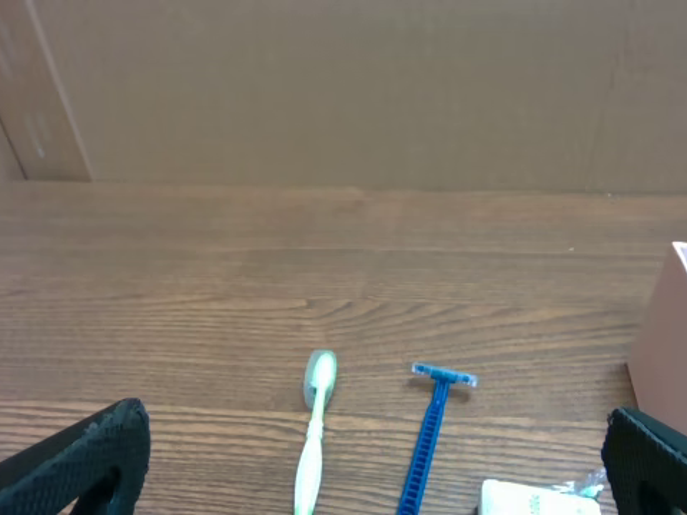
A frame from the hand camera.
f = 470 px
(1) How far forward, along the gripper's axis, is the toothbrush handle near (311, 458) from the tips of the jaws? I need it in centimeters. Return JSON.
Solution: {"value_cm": 11.2}
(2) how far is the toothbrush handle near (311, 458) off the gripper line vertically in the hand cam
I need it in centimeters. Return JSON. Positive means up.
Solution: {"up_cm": -14.1}
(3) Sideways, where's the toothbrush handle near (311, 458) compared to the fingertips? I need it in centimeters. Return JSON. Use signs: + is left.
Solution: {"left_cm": 3.8}
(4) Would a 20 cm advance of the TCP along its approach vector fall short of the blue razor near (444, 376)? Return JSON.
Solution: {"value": false}
